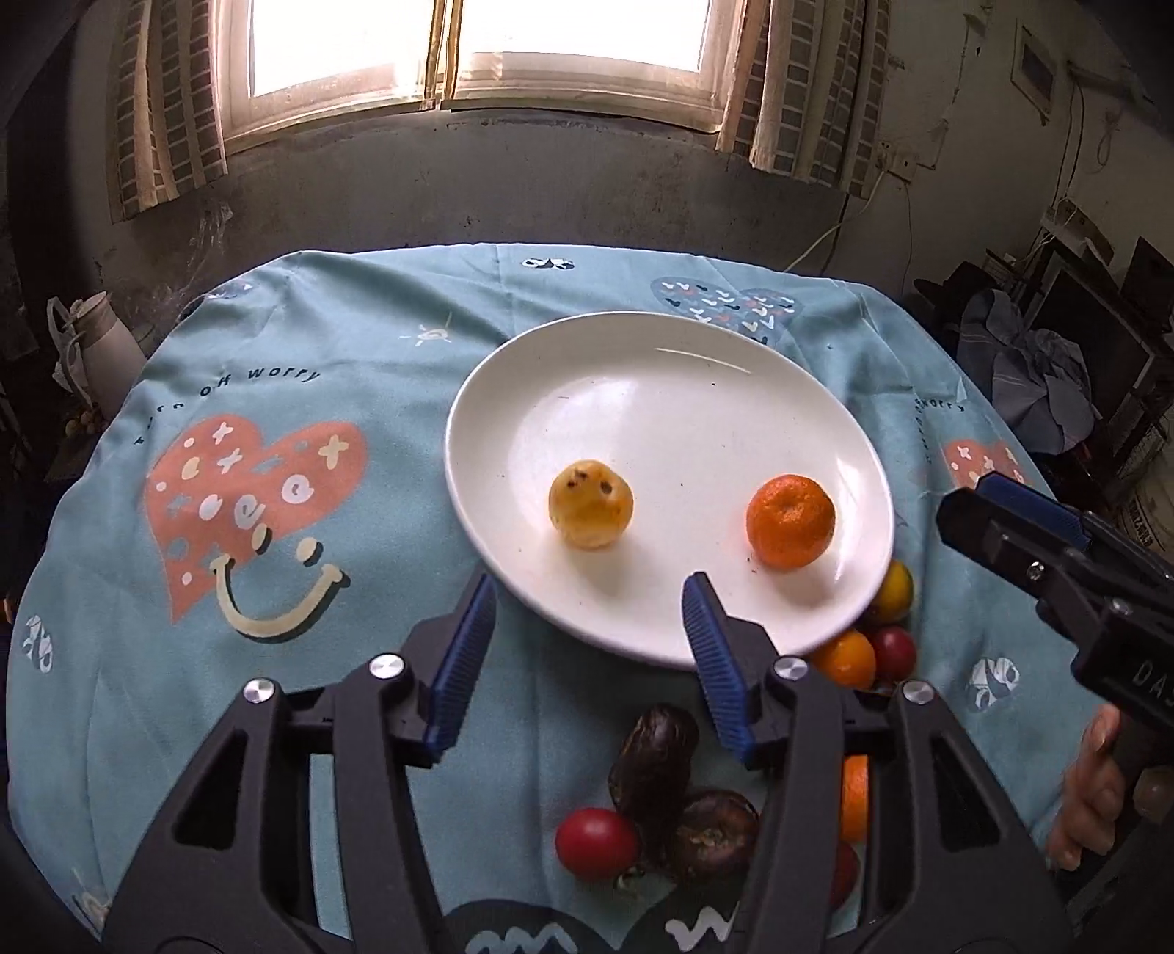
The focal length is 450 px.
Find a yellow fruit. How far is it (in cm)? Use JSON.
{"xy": [591, 505], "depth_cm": 19.7}
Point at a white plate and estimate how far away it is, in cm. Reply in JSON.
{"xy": [661, 412], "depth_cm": 29.2}
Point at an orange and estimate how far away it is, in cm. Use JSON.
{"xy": [791, 522], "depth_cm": 20.5}
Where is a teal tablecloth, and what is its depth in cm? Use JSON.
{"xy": [294, 441], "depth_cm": 22.7}
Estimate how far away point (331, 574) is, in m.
0.183
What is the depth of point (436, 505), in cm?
21.9
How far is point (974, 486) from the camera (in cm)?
27.8
